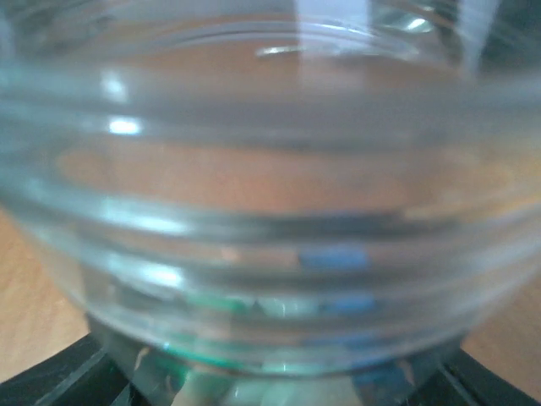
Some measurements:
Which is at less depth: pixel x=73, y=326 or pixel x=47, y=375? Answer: pixel x=47, y=375
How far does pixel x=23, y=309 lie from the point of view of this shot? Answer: 13.8 centimetres
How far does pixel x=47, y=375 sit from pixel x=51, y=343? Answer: 9.0 centimetres
